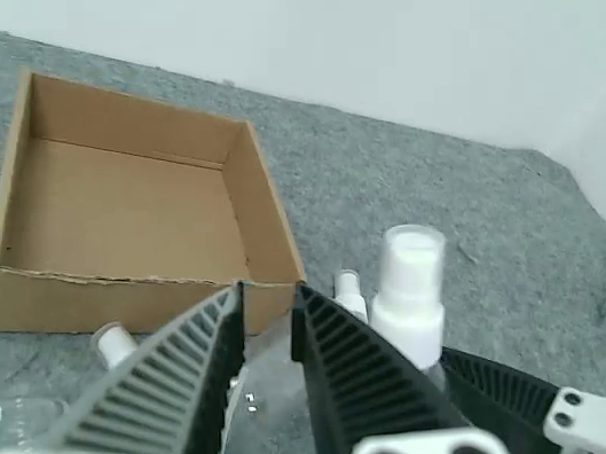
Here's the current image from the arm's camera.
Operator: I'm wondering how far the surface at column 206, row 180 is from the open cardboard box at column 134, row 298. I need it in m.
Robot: roughly 0.146 metres
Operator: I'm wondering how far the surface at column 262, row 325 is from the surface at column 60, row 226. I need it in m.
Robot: roughly 0.138 metres
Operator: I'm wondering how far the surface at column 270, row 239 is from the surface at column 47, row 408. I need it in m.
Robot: roughly 0.153 metres
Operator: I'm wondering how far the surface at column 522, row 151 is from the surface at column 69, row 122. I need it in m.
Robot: roughly 0.591 metres
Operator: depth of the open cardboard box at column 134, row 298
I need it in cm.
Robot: roughly 27.1 centimetres
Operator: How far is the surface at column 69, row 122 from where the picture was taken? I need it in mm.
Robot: roughly 356 millimetres
